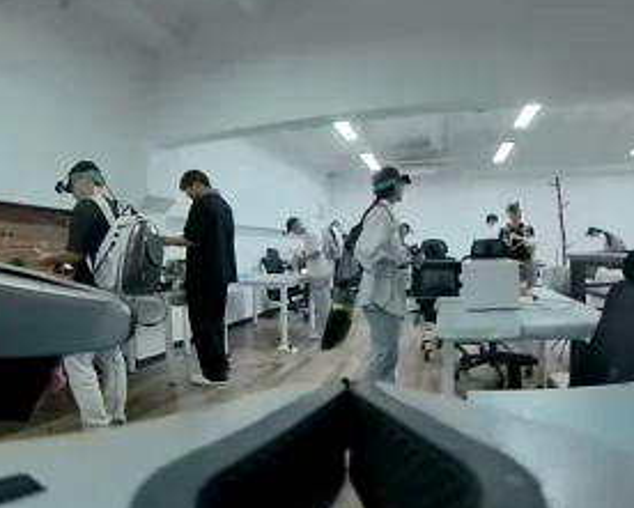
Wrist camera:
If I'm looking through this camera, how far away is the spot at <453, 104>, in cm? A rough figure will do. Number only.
218
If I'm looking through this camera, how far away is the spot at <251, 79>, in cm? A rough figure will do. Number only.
274
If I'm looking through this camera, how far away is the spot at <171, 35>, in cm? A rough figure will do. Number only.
286
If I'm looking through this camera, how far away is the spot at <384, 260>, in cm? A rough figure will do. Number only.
214
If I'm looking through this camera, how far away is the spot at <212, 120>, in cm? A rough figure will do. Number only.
291
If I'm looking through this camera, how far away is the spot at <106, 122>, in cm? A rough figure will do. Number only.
277
